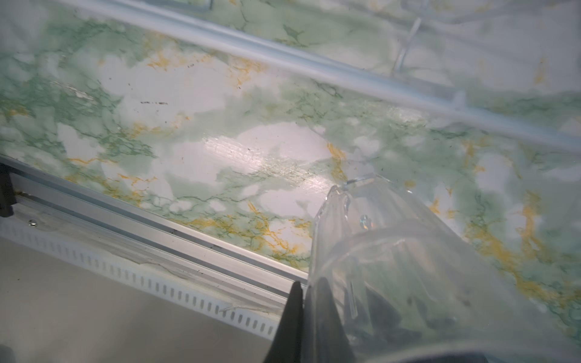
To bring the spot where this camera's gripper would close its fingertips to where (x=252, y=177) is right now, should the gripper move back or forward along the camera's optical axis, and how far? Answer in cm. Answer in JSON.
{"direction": "forward", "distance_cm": 10.7}

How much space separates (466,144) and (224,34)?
211 millimetres

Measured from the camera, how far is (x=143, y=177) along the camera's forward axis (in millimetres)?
220

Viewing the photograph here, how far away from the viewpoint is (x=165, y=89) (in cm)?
18.3

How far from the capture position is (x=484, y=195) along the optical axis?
0.577 ft

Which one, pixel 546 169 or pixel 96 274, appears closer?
pixel 546 169

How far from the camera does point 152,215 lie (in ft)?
0.777

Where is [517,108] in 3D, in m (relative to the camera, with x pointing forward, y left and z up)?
(0.151, -0.157, 0.048)

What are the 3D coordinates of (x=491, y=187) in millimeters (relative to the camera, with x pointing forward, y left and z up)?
(173, -157, -9)

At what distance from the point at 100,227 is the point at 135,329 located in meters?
0.176

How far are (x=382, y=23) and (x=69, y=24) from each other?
0.263 meters

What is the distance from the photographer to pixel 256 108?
7.01 inches

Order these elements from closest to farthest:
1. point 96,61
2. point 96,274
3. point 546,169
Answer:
point 546,169
point 96,61
point 96,274

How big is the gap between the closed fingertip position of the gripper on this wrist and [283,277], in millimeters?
162

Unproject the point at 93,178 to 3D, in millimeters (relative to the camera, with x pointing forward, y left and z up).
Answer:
(230, 243, -3)

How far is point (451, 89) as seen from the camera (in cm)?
15.3

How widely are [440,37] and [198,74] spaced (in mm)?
191

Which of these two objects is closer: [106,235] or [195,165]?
[195,165]

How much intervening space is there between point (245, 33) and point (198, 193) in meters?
0.152

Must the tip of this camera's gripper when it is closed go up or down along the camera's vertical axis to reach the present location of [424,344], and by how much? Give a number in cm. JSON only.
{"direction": "down", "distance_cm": 5.3}

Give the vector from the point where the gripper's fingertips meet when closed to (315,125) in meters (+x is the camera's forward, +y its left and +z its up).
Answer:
(0.081, -0.009, 0.092)

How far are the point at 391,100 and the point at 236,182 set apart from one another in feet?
0.518

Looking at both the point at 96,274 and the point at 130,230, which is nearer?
the point at 130,230

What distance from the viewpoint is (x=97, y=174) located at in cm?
22.7

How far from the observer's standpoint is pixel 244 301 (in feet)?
0.851

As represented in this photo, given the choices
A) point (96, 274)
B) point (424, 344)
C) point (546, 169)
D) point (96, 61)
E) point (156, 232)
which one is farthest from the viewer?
point (96, 274)

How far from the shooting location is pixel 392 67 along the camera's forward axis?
0.504 feet
